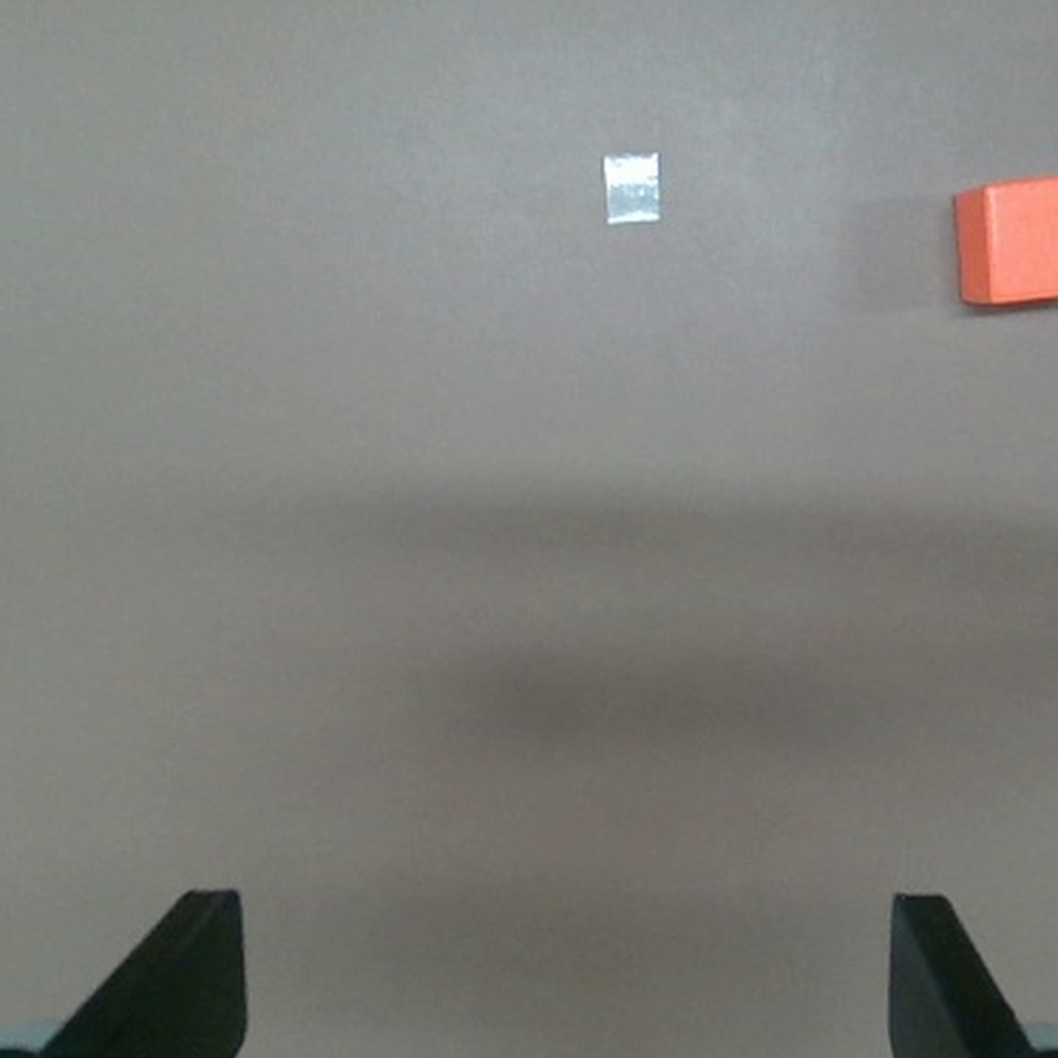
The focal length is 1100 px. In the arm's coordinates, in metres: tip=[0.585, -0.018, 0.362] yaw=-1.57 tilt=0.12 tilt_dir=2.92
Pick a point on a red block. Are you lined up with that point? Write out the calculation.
Red block: at (1031, 234)
Spot straight below the gripper: (636, 476)
Offset right in the image ≈ 0.167 m
Offset up in the image ≈ 0.108 m
Image right, in the arm's axes = (cos(yaw), sin(yaw)) = (cos(-1.57), sin(-1.57)) = (0.001, -1.000)
Image up, in the arm's axes = (-sin(yaw), cos(yaw)) = (1.000, 0.001)
Move = offset right × image right + offset up × image up = 0.167 × (0.001, -1.000) + 0.108 × (1.000, 0.001) = (0.108, -0.167) m
New position = tip + move = (0.585, -0.018) + (0.108, -0.167) = (0.693, -0.185) m
Length of the move = √(0.108² + (-0.167)²) = 0.199 m
Lined up (within 0.02 m)? 0.199 ≥ 0.02, so no
